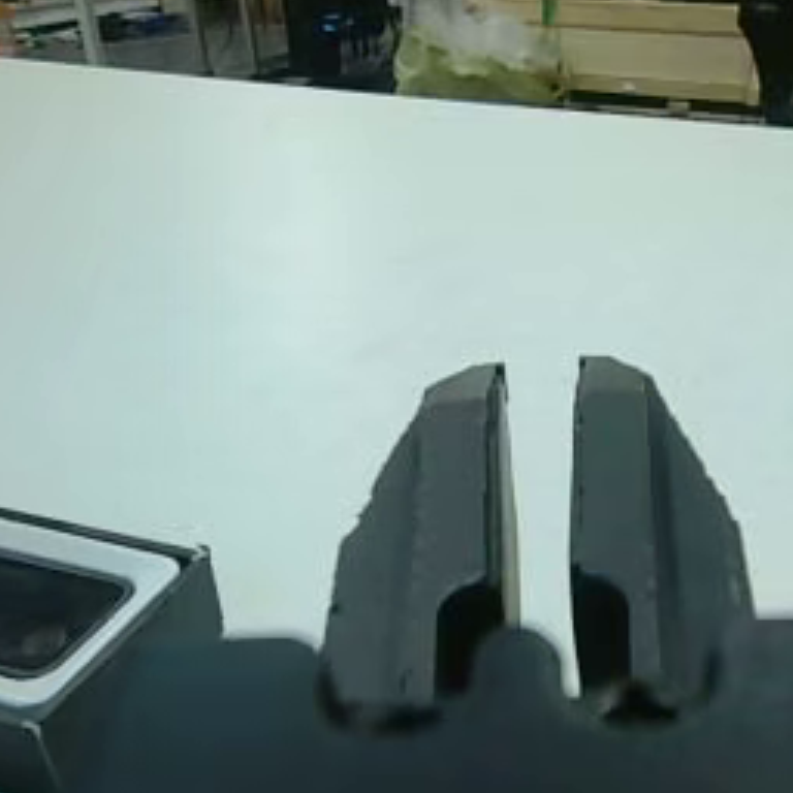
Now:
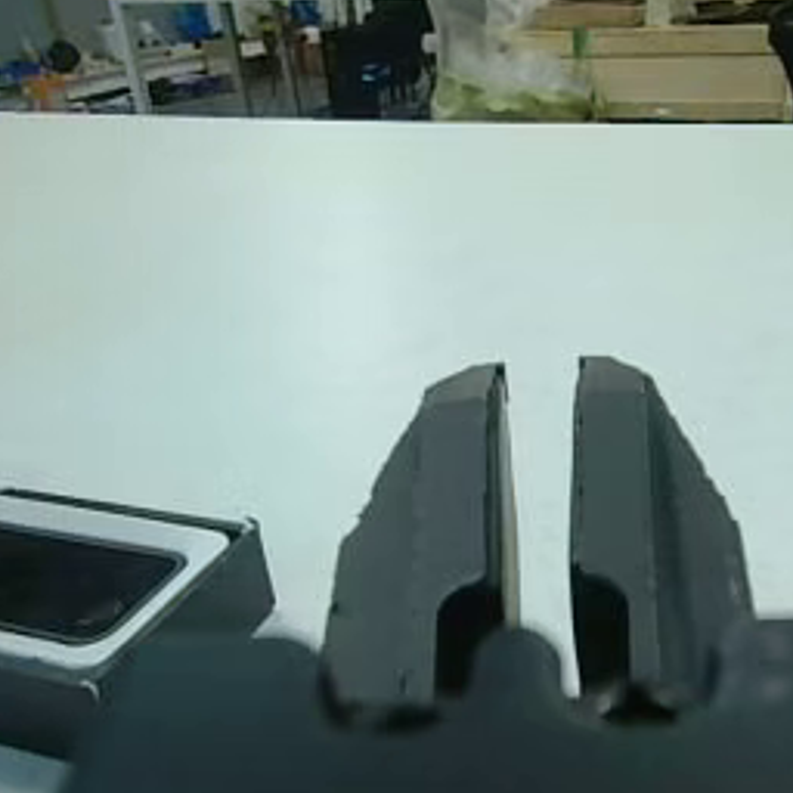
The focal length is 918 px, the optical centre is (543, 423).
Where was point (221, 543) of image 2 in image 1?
[171, 570]
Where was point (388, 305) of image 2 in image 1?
[349, 299]
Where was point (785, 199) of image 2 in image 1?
[750, 208]
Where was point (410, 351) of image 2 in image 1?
[370, 354]
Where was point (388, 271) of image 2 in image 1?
[350, 260]
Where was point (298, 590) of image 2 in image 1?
[251, 612]
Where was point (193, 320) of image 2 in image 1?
[145, 304]
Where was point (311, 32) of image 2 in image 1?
out of view
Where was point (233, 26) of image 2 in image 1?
out of view
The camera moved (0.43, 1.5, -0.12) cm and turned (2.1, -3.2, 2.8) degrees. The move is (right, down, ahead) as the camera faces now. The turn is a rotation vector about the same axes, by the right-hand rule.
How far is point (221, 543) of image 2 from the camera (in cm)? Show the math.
Same point in image 1: (171, 570)
Lens distortion: small
Corrected for the turn = (171, 570) rotated by (-2.1, 3.2, -2.8) degrees = (235, 618)
Shift in y = 618 - 543 = 75 px
Pixels from centre = 618 - 423 = 195 px
Depth = (focal length × move down - pixels from centre × move ahead) / shift = (918 × 1.5 - 195 × (-0.12)) / 75 = (1377 - (-23.4)) / 75 = 1400.4 / 75 = 18.7 cm
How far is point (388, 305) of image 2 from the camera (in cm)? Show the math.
Same point in image 1: (349, 299)
Lens distortion: small
Corrected for the turn = (349, 299) rotated by (-2.1, 3.2, -2.8) degrees = (398, 342)
Shift in y = 342 - 305 = 37 px
Pixels from centre = 342 - 423 = -81 px
Depth = (focal length × move down - pixels from centre × move ahead) / shift = (918 × 1.5 - (-81) × (-0.12)) / 37 = (1377 - 9.72) / 37 = 1367.28 / 37 = 37.0 cm
